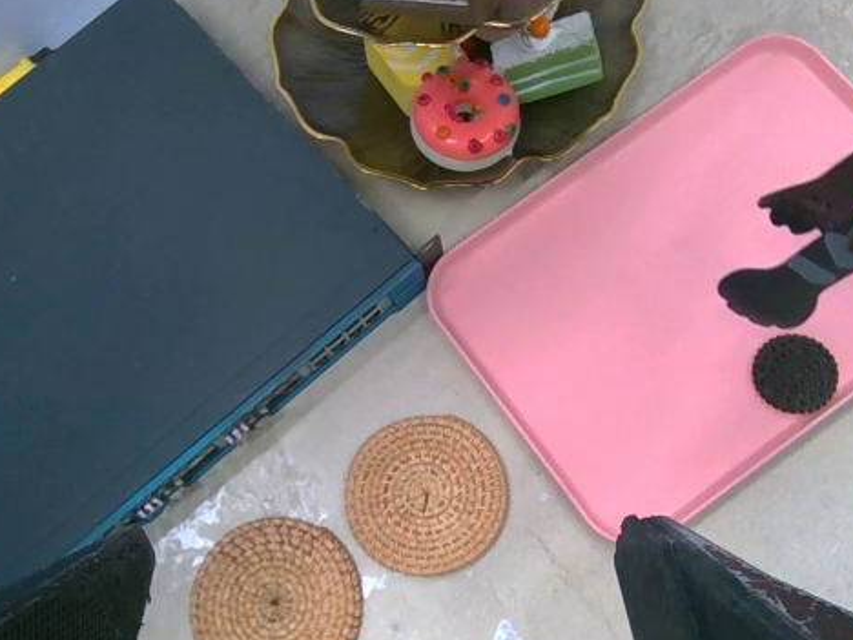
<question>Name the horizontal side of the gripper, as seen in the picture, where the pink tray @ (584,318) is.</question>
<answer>right</answer>
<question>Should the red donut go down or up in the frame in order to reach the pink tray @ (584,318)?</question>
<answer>down</answer>
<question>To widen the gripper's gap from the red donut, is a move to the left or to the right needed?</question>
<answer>left</answer>
